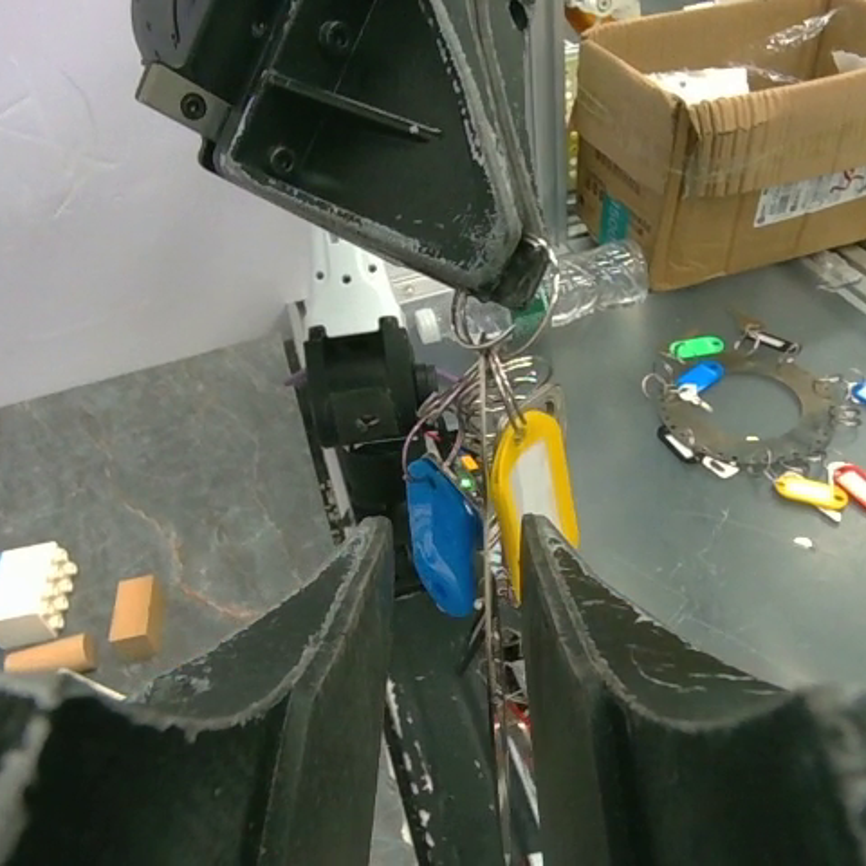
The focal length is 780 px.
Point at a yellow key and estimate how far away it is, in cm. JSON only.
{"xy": [798, 488], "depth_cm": 55.5}
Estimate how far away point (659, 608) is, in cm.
50.0
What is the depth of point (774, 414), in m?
0.62
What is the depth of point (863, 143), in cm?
67.8
